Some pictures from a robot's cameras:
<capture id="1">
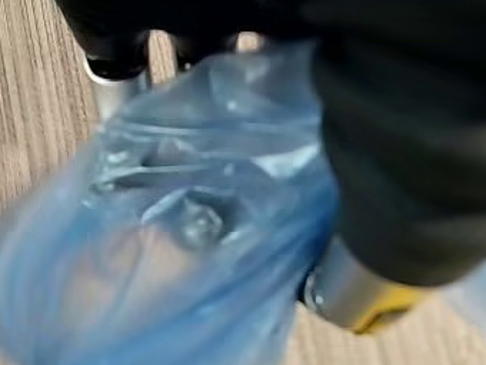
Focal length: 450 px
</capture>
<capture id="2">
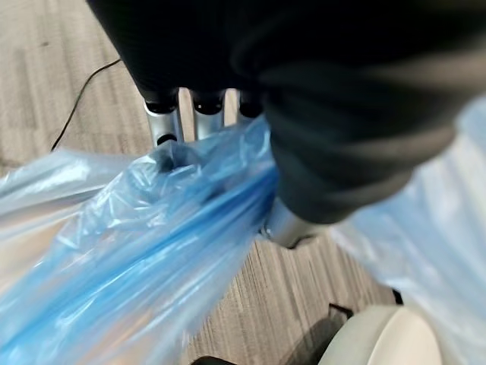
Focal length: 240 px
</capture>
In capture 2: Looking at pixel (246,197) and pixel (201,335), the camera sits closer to pixel (246,197).
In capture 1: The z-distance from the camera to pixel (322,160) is 5.1in.
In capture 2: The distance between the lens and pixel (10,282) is 5.4in.
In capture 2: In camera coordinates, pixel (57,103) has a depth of 21.4in.
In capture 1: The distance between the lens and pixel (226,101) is 5.3in.
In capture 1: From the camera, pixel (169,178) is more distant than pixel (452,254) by 2.6in.
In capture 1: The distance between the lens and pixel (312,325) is 32.4in.
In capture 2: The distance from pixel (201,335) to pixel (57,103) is 26.8in.
